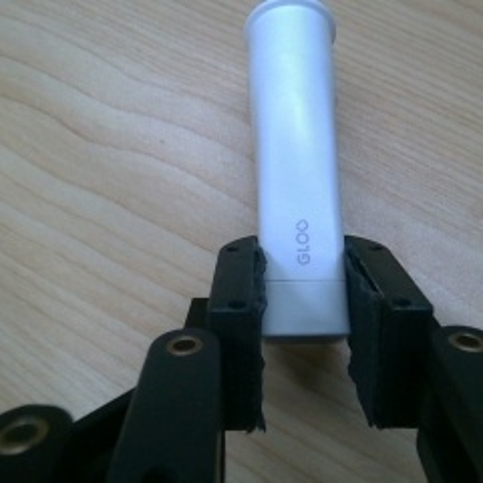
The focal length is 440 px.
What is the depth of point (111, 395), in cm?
11.3
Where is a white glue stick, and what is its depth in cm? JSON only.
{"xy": [296, 151], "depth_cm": 9.3}
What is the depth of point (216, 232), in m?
0.129
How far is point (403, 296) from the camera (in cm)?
7.4
